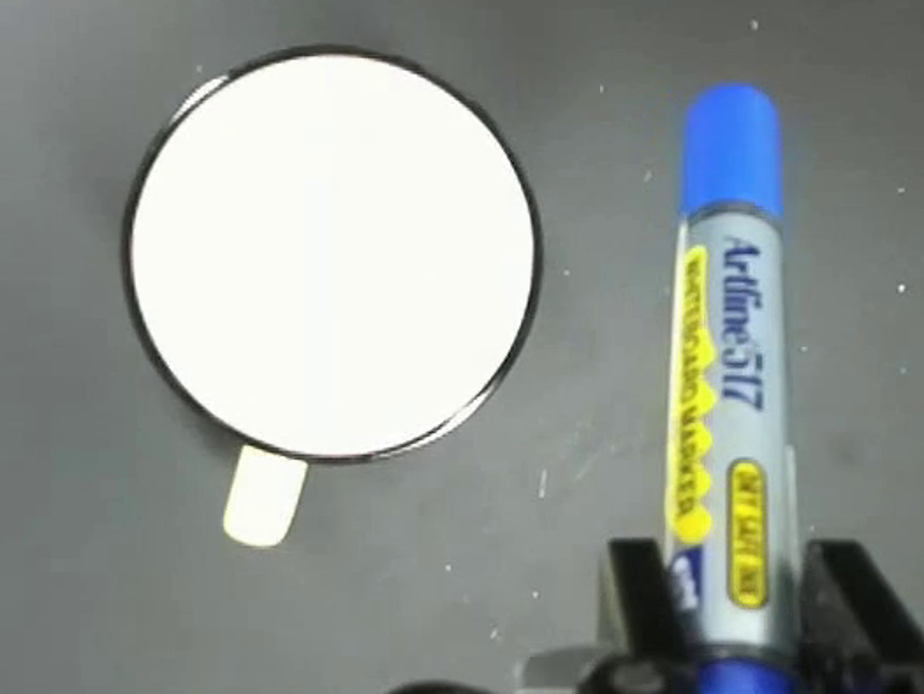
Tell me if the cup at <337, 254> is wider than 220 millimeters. No.
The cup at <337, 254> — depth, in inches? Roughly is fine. 11 inches.
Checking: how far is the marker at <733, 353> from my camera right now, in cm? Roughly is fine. 20 centimeters.
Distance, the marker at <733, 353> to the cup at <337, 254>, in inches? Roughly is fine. 5 inches.
